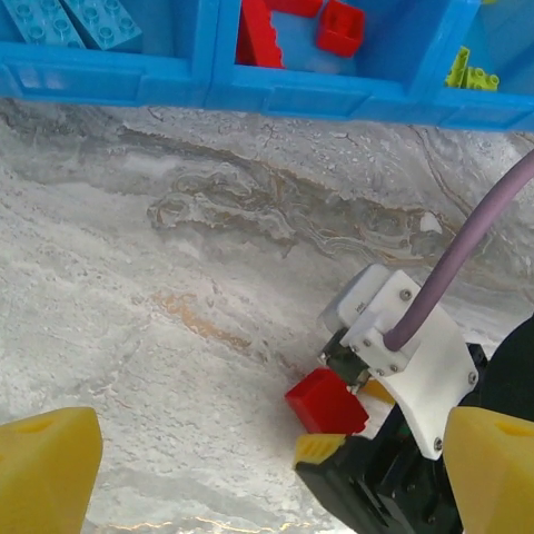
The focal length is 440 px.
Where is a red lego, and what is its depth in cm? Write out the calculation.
Position in the image: (340, 32)
Edges: (319, 21), (362, 36)
Span in pixels = sqrt((362 - 319)**2 + (36 - 21)**2) = 46 px
Real span ~ 3.7 cm
Depth = focal length * real span / span in pixels = 440 * 3.7 / 46 = 35.4 cm
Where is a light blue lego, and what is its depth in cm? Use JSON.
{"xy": [43, 22], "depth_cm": 27.7}
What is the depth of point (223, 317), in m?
0.295
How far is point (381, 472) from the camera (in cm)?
20.0
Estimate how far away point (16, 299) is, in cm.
26.0
